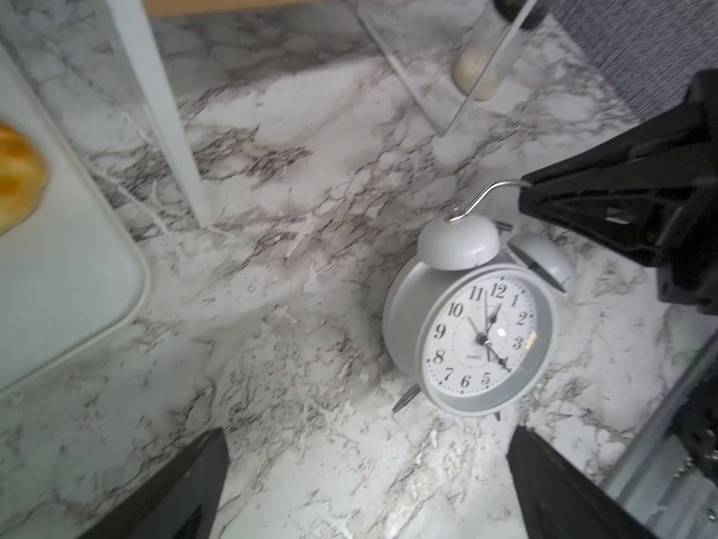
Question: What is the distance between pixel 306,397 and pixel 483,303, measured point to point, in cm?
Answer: 13.7 cm.

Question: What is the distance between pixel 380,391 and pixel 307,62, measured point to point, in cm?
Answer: 32.4 cm.

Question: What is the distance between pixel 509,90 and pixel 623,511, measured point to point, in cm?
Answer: 47.8 cm.

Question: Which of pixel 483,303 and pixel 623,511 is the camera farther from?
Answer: Pixel 483,303.

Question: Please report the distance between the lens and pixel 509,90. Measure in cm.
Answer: 41.7 cm.

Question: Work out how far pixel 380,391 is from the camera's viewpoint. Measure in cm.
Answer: 23.4 cm.

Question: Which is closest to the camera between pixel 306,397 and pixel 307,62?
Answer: Pixel 306,397.

